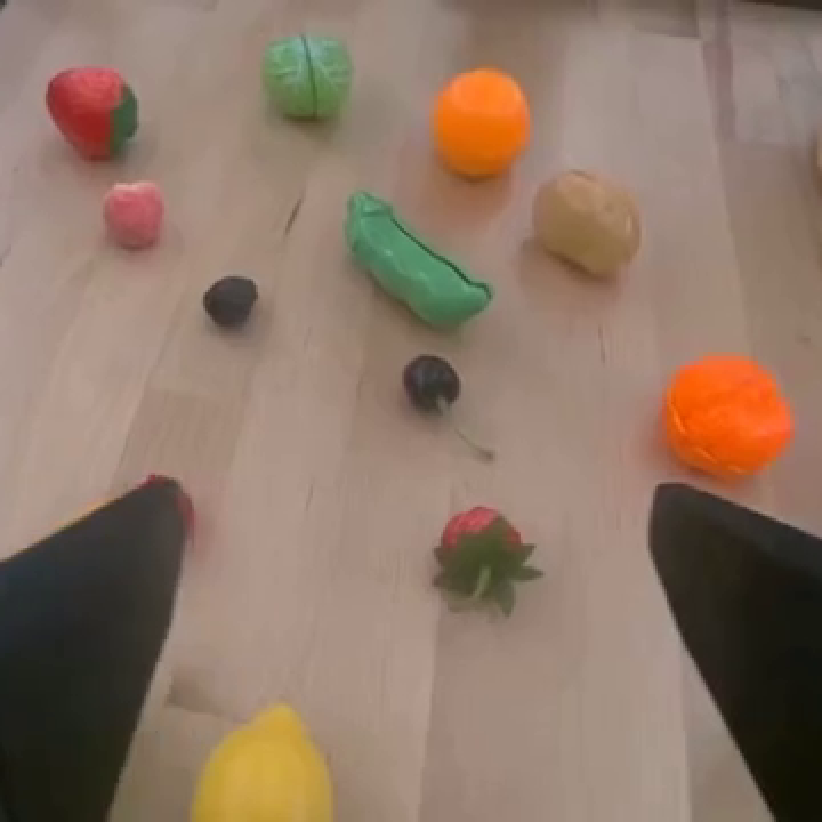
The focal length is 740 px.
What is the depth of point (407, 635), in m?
0.282
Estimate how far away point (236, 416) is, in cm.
33.3
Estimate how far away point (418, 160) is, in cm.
42.9
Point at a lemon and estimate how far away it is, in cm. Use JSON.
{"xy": [266, 768], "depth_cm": 21.9}
